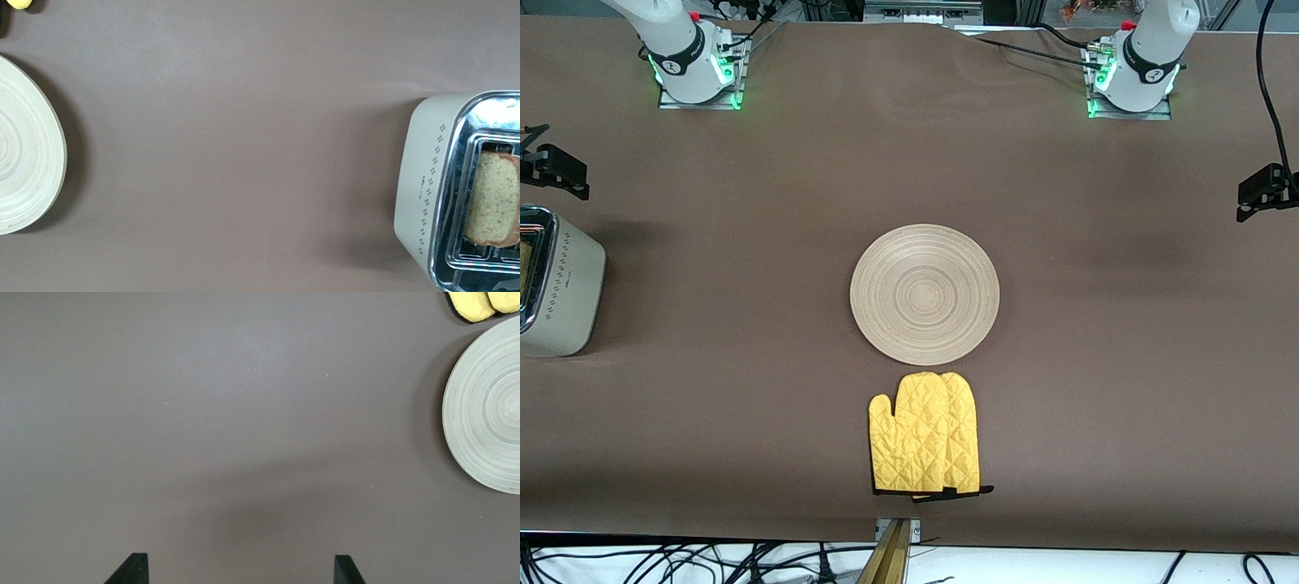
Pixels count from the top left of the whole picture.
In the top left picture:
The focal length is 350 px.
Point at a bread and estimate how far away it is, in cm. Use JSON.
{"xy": [499, 198], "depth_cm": 38.1}
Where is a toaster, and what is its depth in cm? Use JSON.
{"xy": [433, 187], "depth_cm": 42.3}
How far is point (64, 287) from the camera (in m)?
0.621
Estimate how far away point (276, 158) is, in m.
0.568
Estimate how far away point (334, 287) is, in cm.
61.9
